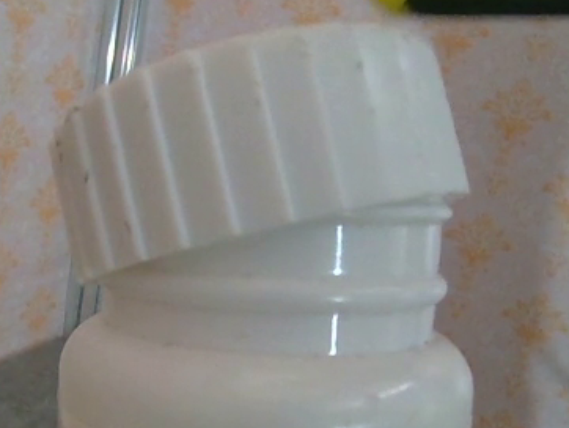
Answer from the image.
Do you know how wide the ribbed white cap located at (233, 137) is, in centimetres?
1.9 cm wide.
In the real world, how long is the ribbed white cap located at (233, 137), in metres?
Probably 0.044 m.
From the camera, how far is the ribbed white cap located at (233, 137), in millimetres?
It's about 59 mm away.
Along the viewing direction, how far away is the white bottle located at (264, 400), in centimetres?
I'd say 5.8 cm.
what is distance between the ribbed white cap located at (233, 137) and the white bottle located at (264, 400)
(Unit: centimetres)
Just about 2.5 cm.
